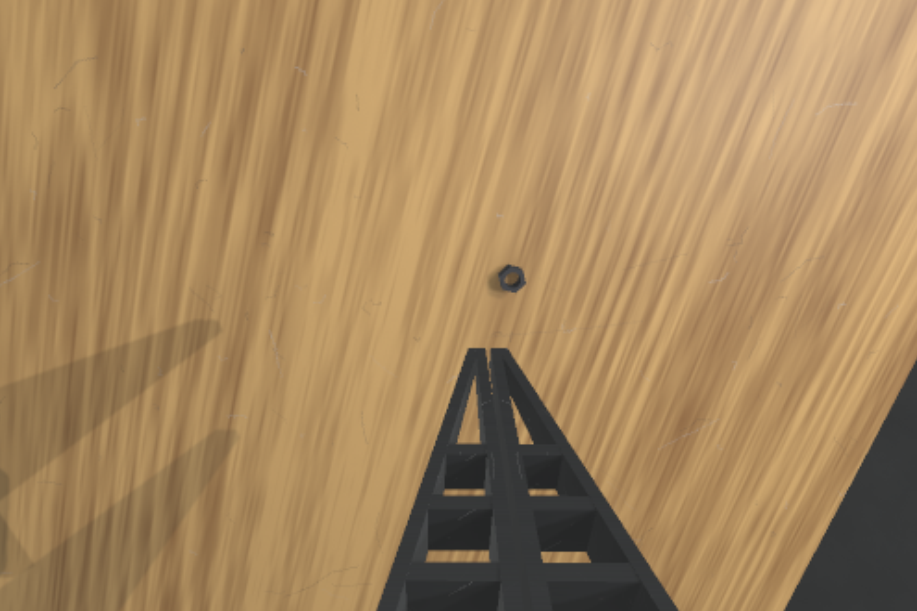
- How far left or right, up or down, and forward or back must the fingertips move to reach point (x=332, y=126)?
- 5.0 cm to the left; 2.6 cm up; 10.1 cm forward
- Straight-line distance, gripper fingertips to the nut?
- about 9.5 cm
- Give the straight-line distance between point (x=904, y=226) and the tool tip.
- about 20.8 cm
